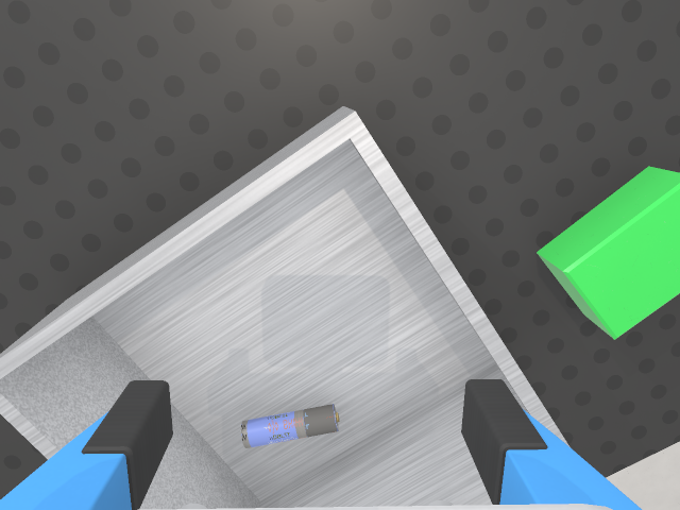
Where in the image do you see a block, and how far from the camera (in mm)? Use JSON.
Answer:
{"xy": [623, 253], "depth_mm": 232}

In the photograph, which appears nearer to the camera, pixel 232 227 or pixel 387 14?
pixel 387 14

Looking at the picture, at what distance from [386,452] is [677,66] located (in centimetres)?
23.3

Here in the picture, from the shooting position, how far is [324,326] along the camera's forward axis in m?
0.268

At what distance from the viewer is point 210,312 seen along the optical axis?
10.36 inches

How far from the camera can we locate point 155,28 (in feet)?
0.742

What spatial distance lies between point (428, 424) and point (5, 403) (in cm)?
18.8

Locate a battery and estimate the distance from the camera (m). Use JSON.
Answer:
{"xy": [289, 426], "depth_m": 0.270}

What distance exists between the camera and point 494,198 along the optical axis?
0.837 ft

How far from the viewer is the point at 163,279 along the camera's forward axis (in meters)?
0.257

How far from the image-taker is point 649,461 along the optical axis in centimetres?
145.3

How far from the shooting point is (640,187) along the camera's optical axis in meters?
0.243

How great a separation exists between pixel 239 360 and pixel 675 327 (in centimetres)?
23.5

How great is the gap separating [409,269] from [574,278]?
76mm

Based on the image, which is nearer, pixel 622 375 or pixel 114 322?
pixel 114 322

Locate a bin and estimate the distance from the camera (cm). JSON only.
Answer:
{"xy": [282, 341], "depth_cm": 27.0}

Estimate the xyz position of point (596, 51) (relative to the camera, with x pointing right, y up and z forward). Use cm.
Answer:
(11.7, 9.3, 23.7)

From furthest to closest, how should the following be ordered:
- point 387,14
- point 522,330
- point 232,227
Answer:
1. point 522,330
2. point 232,227
3. point 387,14

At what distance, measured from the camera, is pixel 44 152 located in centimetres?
24.0

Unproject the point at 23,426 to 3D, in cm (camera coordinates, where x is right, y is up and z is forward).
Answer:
(-11.7, -6.4, 19.2)
